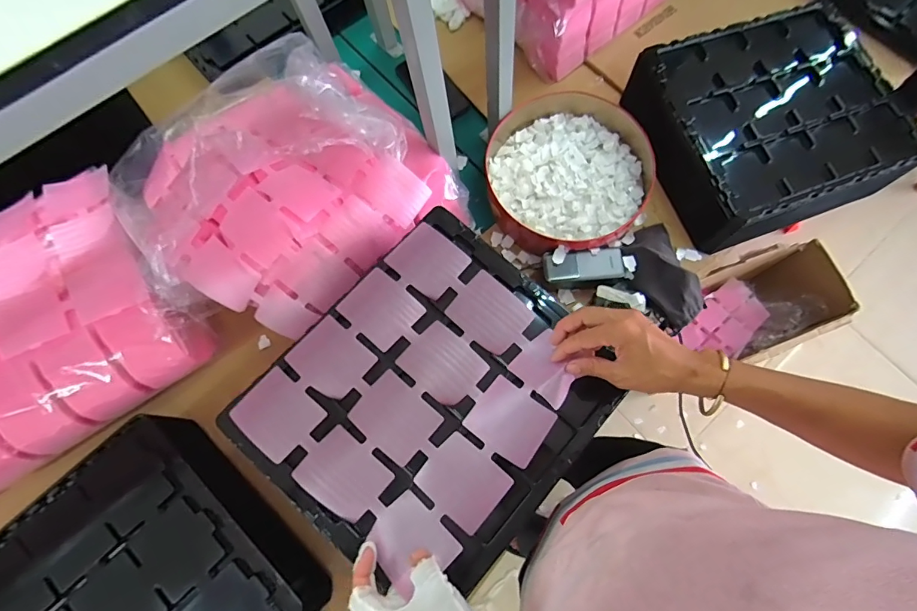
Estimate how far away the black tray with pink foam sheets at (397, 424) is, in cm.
51.0
